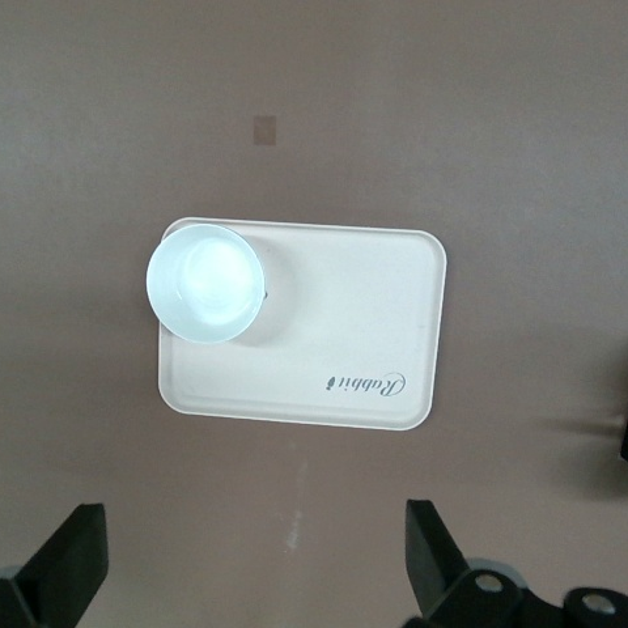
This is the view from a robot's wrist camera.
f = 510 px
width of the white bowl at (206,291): 0.117 m.
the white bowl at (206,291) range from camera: 0.545 m.
